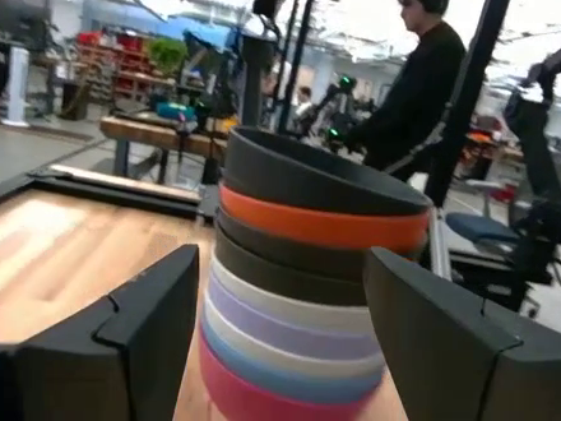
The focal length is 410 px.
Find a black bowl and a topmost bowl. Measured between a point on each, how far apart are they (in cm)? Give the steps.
Black bowl: pixel (281, 280), depth ≈ 24.9 cm
Topmost bowl: pixel (283, 172), depth ≈ 23.6 cm
Difference across the image ≈ 6.4 cm
Depth difference = 24.9 - 23.6 = 1.3 cm
Distance = √(difference across the image² + depth difference²) = √(6.4² + 1.3²) = 6.5 cm
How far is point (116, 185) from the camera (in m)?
0.836
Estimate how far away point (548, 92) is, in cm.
76.3
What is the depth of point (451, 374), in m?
0.068
